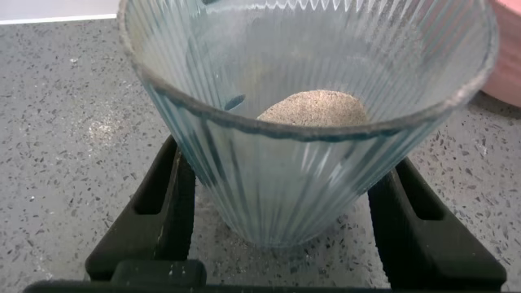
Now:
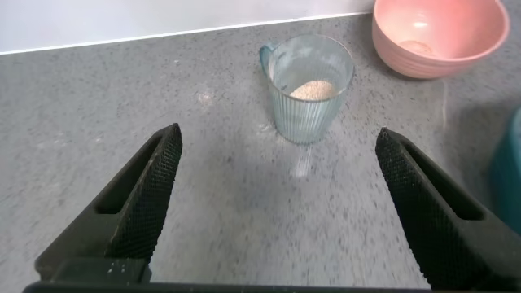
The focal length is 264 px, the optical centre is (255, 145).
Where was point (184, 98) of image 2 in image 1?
[62, 127]
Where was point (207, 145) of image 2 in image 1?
[72, 237]
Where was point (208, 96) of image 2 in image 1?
[109, 127]
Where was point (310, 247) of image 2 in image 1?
out of view
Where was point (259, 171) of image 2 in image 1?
out of view
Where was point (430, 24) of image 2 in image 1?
out of view
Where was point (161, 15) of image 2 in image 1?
out of view
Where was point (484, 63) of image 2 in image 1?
out of view
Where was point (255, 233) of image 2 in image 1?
out of view
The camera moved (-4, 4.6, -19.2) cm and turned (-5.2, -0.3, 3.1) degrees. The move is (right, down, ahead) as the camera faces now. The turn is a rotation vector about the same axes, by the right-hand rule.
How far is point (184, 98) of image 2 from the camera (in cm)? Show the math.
In image 1: (62, 127)
Lens distortion: small
With the camera's turn undone = (62, 127) rotated by (5.2, 0.3, -3.1) degrees = (61, 113)
Shift in x = 61 - 184 = -123 px
Pixels from centre = 61 - 255 = -194 px
Depth = (focal length * move right - pixels from centre * move ahead) / shift = (264 * (-4) - (-194) * (-19.2)) / (-123) = (-1056 - 3724.8) / (-123) = -4780.8 / (-123) = 38.9 cm
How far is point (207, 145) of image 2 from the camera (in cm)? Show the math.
In image 1: (72, 237)
Lens distortion: small
With the camera's turn undone = (72, 237) rotated by (5.2, 0.3, -3.1) degrees = (84, 220)
Shift in x = 84 - 207 = -123 px
Pixels from centre = 84 - 255 = -171 px
Depth = (focal length * move right - pixels from centre * move ahead) / shift = (264 * (-4) - (-171) * (-19.2)) / (-123) = (-1056 - 3283.2) / (-123) = -4339.2 / (-123) = 35.3 cm
